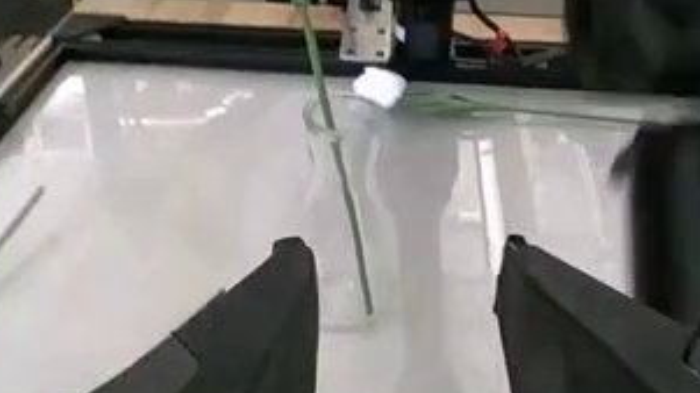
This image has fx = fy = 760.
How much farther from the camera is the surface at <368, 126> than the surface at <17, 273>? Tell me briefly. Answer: I'd say 0.164 meters.
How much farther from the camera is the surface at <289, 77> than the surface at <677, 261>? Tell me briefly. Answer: I'd say 0.530 meters.
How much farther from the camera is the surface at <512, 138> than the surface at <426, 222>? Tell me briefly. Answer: I'd say 0.099 meters.
